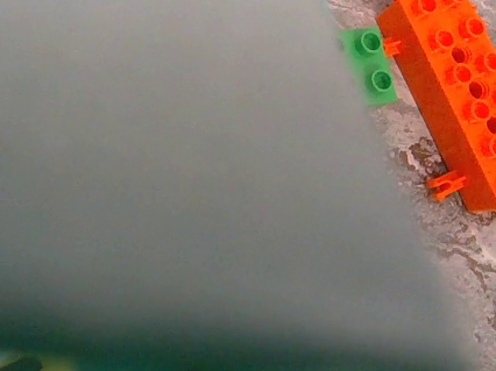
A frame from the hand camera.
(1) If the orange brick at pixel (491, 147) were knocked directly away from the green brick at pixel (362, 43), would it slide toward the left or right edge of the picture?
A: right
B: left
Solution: A
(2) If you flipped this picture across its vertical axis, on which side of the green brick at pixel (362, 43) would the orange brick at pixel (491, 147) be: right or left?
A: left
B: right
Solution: A
